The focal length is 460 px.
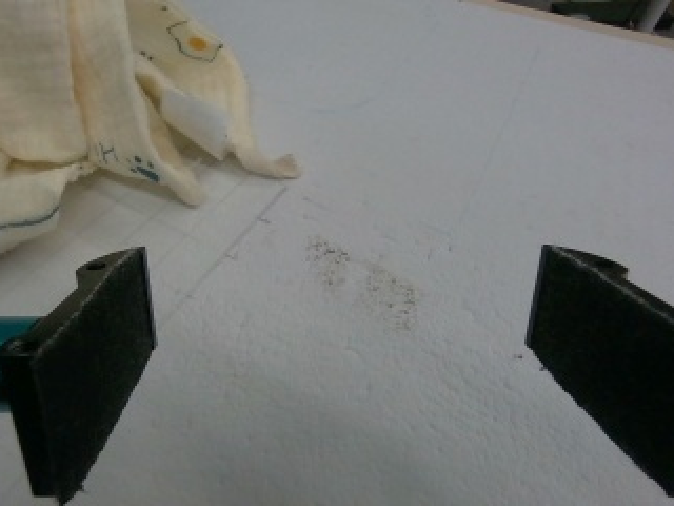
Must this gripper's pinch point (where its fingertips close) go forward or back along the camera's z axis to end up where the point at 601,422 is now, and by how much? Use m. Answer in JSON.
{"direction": "back", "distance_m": 0.028}

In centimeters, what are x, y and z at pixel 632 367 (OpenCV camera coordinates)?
(4.7, 1.8, 7.8)

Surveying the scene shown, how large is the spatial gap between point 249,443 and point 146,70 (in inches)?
6.76

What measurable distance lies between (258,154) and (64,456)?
176 mm

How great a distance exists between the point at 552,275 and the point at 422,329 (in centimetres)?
7.4

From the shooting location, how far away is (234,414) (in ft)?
0.456

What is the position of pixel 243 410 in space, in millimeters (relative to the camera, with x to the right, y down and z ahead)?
(-29, 49, 140)

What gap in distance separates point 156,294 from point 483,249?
0.430 ft

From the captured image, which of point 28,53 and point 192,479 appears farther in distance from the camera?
point 28,53

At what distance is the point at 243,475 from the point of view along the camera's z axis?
0.128m

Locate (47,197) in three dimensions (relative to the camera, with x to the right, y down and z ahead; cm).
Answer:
(-10.3, -2.0, 15.3)

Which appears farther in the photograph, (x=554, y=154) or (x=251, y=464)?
(x=554, y=154)

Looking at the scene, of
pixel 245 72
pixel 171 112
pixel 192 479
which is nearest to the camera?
pixel 192 479

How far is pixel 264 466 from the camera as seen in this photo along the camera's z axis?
130 millimetres

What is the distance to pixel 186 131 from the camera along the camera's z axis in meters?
0.208

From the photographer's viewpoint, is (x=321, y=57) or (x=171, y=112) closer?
(x=171, y=112)

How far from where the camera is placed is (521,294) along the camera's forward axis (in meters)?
0.181

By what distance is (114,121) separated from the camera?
181mm

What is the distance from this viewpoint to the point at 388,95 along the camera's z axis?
26.7cm

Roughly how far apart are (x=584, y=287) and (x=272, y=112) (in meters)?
0.197

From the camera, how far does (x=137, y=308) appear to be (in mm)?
91

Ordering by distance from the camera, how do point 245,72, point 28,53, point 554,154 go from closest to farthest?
point 28,53
point 554,154
point 245,72

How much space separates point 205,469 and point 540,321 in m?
0.097

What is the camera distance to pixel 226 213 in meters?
0.194

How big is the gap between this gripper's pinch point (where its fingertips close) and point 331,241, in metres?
0.078

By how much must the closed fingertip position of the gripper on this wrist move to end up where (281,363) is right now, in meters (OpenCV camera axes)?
(-0.017, 0.031, 0.039)

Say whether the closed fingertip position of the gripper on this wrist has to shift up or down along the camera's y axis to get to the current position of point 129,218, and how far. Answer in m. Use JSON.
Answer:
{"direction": "up", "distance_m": 0.021}
